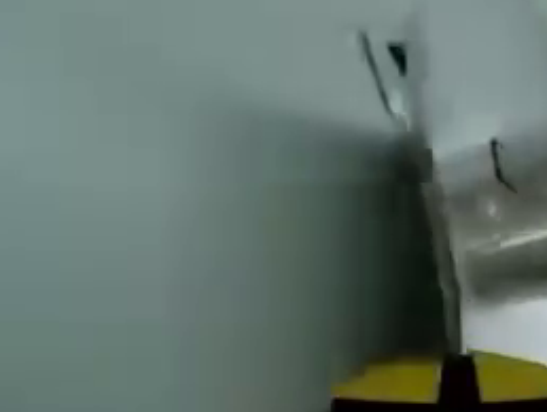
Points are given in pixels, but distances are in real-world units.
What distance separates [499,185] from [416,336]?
0.092m

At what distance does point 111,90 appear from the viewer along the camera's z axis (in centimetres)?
11.8

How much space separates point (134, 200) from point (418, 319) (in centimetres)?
13.0

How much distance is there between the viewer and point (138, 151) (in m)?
0.121

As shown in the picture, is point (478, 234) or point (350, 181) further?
point (478, 234)

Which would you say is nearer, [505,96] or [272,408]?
[272,408]

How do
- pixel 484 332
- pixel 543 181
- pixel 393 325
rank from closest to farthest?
pixel 393 325 < pixel 543 181 < pixel 484 332

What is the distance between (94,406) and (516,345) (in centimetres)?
24.8

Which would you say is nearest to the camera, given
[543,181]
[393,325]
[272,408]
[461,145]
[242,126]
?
[272,408]

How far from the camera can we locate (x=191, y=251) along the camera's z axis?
12.6 centimetres

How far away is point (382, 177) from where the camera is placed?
7.64 inches

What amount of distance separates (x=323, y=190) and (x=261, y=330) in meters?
0.059

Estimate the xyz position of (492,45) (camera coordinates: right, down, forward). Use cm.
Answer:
(19.6, -14.9, 35.8)

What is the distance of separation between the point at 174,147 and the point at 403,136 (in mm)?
127

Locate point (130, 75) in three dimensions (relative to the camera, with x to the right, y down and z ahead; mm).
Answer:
(-44, -35, 123)

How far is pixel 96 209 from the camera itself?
110 mm

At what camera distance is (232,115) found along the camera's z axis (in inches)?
5.77

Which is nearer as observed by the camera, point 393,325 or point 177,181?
point 177,181

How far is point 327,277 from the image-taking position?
157mm

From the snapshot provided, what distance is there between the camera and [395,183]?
0.655 ft

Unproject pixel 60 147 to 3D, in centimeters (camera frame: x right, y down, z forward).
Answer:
(-5.6, -1.3, 10.6)

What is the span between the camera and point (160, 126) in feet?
0.419

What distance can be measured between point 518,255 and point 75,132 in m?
0.209
